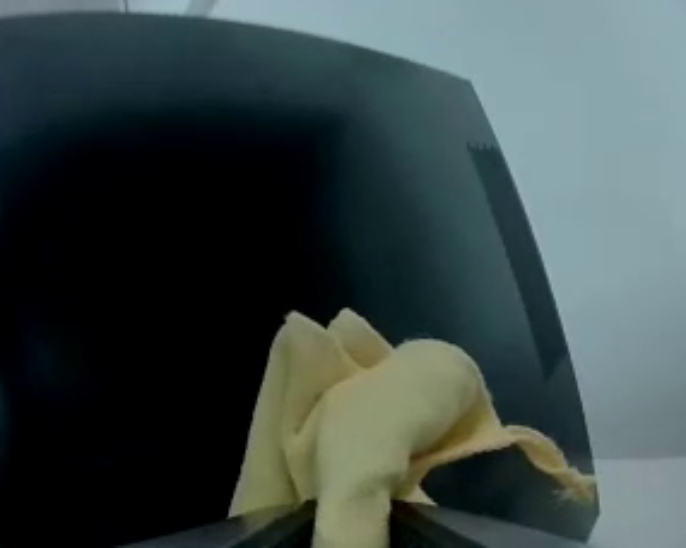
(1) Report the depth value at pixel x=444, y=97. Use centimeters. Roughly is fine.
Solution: 28 cm.
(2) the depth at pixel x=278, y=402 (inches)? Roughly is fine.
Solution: 5 in.
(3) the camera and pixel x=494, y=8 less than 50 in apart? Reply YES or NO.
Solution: YES.
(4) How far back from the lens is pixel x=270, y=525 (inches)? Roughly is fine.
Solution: 3 in.
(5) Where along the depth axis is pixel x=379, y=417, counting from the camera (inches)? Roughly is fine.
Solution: 4 in.
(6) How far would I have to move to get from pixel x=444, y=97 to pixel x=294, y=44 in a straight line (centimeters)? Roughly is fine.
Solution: 14 cm.
